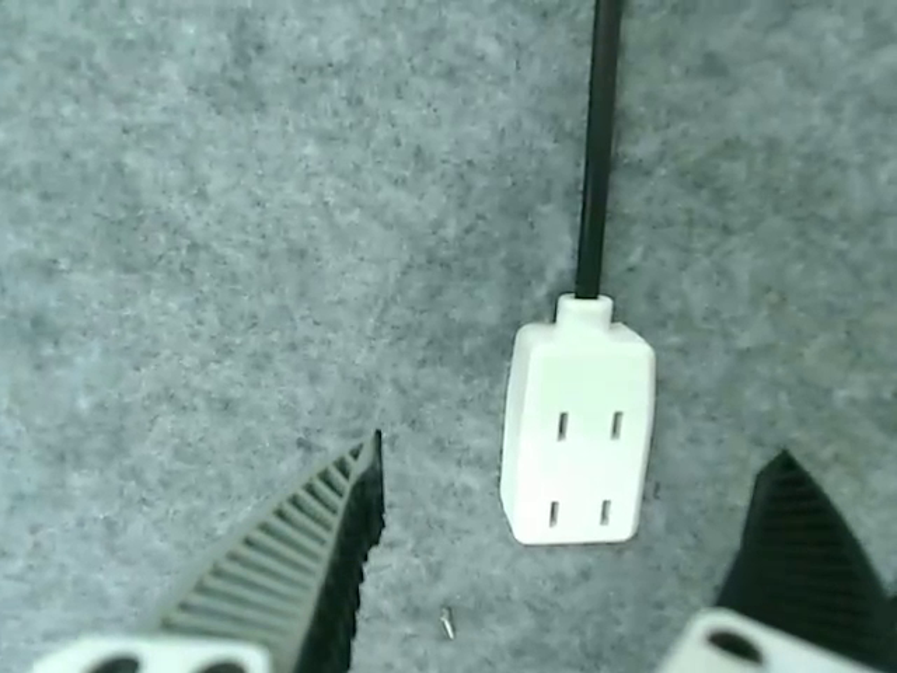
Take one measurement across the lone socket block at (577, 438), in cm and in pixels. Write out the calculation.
True span ≈ 5.7 cm
Edges: (569, 543), (588, 298)
Span in pixels = √((588 − 569)² + (543 − 298)²) = 246 px
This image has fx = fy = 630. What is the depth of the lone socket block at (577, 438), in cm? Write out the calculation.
Depth = focal length × true span / span in pixels = 630 × 5.7 / 246 = 14.6 cm
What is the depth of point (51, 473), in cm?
15.6
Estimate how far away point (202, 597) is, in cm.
8.3
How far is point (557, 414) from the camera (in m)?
0.136
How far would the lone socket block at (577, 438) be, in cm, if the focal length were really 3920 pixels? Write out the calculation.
Depth = focal length × true span / span in pixels = 3920 × 5.7 / 246 = 90.8 cm
